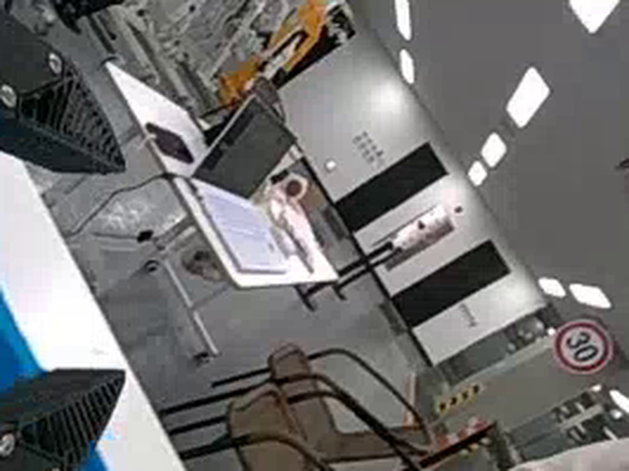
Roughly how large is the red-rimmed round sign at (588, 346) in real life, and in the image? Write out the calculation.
Actual size ≈ 45.6 cm
Edges: (556, 346), (613, 346)
Apparent size = 613 − 556 = 57 px
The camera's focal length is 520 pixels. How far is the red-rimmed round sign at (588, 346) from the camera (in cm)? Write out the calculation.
Distance = focal length × actual size / apparent size = 520 × 45.6 / 57 = 416.0 cm
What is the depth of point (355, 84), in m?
7.774
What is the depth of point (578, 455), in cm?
73.1
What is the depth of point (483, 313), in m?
8.255
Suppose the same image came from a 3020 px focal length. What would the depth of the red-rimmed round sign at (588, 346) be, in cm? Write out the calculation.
Distance = focal length × actual size / apparent size = 3020 × 45.6 / 57 = 2416.0 cm
